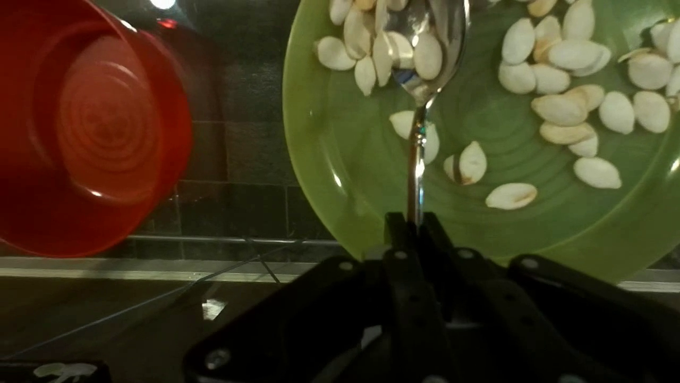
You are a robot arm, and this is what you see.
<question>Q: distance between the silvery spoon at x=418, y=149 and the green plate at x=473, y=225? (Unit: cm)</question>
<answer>about 6 cm</answer>
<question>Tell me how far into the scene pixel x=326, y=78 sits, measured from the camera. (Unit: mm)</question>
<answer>about 183 mm</answer>
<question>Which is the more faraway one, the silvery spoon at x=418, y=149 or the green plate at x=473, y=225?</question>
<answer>the green plate</answer>
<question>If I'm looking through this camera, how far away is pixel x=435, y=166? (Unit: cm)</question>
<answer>about 19 cm</answer>
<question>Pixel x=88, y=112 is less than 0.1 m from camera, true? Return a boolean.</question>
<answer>false</answer>
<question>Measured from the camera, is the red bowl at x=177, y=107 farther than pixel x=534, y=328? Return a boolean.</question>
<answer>true</answer>
